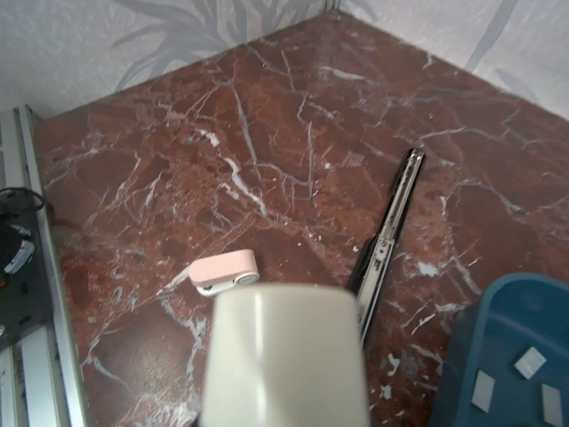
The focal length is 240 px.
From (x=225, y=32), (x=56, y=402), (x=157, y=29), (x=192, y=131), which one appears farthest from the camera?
(x=225, y=32)

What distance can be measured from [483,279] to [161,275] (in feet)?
1.155

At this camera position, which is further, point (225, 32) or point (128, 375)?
point (225, 32)

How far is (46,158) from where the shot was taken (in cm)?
36.7

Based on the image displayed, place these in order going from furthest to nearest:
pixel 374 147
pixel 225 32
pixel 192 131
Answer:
1. pixel 225 32
2. pixel 192 131
3. pixel 374 147

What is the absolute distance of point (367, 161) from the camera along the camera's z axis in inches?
13.74

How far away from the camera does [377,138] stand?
0.374 metres

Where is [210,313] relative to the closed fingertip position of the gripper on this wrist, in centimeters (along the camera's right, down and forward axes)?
(-7.4, 4.6, 15.2)

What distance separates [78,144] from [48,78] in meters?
0.176

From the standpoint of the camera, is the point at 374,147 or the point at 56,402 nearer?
the point at 56,402

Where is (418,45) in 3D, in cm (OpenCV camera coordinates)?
(29.2, -34.1, 52.8)

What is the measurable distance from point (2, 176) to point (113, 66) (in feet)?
0.885

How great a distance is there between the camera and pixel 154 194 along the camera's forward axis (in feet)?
1.073

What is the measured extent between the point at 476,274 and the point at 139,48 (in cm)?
66.7

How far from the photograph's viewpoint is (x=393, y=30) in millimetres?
573

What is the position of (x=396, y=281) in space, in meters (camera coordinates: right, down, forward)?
(0.121, 0.069, 0.260)

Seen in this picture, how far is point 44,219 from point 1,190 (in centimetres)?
6.5

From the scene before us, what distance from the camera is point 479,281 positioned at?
0.258 m

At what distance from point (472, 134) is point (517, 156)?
6.4cm

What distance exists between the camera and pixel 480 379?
8.12 inches

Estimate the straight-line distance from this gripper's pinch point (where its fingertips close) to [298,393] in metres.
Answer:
0.039

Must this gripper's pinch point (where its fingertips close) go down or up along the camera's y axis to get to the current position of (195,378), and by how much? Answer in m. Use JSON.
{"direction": "down", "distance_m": 0.090}

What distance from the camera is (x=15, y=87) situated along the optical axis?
42.1 cm

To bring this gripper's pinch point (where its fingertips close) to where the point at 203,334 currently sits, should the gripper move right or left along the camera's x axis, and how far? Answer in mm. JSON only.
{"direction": "left", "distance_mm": 78}

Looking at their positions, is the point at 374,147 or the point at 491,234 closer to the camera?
the point at 491,234

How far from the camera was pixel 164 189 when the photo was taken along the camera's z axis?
331 mm

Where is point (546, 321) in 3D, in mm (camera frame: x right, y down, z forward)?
(230, 89, 213)
